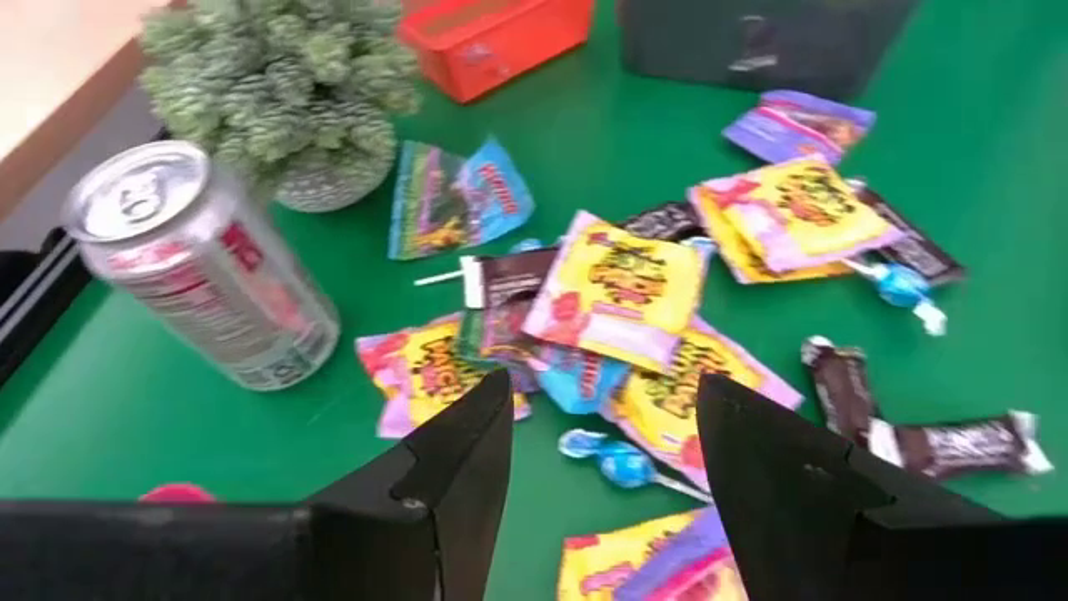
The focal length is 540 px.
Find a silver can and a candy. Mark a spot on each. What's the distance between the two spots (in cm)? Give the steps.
Silver can: pixel (169, 226), depth ≈ 19.9 cm
Candy: pixel (618, 299), depth ≈ 26.8 cm
Offset in the image plane ≈ 17.9 cm
Depth offset = 26.8 - 19.9 = 6.9 cm
Straight-line distance = √(offset in the image plane² + depth offset²) = √(17.9² + 6.9²) = 19.2 cm
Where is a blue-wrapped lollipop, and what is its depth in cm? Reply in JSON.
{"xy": [624, 464], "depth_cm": 23.7}
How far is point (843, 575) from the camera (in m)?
0.061
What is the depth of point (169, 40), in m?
0.270
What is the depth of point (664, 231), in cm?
30.4
